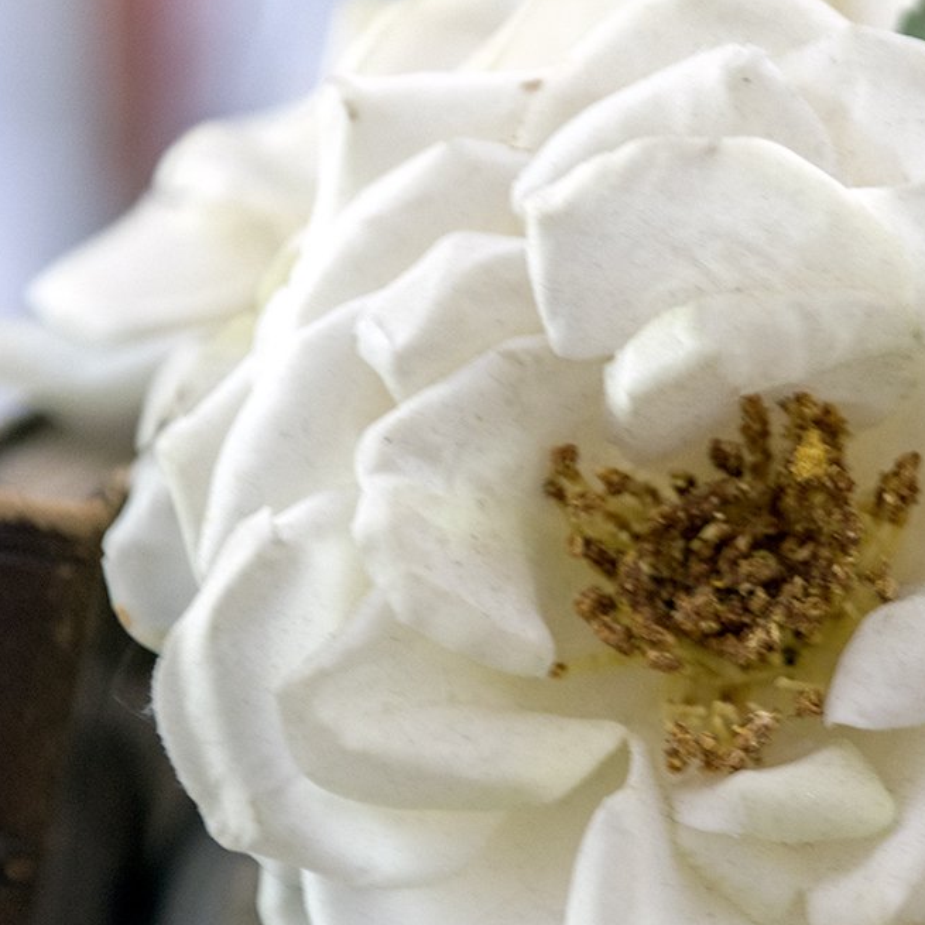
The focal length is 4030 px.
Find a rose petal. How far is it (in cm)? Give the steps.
Location: (246, 719)
Edges: (236, 530), (333, 874)
Apparent span = √((333 - 236)² + (874 - 530)²) = 357 px
Actual span ≈ 3.2 cm
Depth = focal length × actual span / apparent span = 4030 × 3.2 / 357 = 36.1 cm
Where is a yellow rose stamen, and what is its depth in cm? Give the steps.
Location: (735, 574)
Edges: (667, 763), (836, 410)
Apparent span = √((836 - 667)² + (763 - 410)²) = 391 px
Actual span ≈ 3.6 cm
Depth = focal length × actual span / apparent span = 4030 × 3.6 / 391 = 37.1 cm
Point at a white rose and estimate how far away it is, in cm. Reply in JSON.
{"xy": [771, 651], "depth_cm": 36.7}
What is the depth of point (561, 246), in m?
0.35
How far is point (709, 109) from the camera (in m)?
0.36
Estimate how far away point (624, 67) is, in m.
0.37
